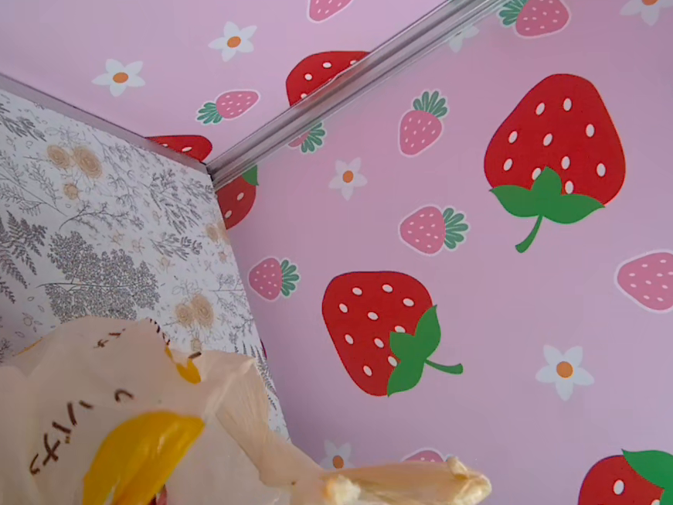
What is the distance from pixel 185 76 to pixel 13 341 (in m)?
0.39

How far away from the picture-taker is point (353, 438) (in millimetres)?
764

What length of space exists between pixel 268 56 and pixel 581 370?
56.0 centimetres

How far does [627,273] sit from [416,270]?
0.860ft

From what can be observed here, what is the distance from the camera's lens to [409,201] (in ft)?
2.52

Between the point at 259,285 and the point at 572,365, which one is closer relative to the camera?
the point at 572,365

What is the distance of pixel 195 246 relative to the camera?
723 mm

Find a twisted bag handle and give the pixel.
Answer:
(406, 496)

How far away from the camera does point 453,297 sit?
72.8 centimetres

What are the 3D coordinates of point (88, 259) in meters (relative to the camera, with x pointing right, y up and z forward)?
(-0.262, -0.007, 0.533)

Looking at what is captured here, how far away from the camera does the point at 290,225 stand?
84.7 cm

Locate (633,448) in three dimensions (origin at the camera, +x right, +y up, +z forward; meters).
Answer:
(0.344, -0.213, 0.627)

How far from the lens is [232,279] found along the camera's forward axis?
0.77 m

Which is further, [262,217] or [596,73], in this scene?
[262,217]

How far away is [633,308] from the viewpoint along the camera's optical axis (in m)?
0.64

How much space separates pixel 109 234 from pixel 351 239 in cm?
35.8

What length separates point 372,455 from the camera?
750mm

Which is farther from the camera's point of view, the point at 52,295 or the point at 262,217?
the point at 262,217
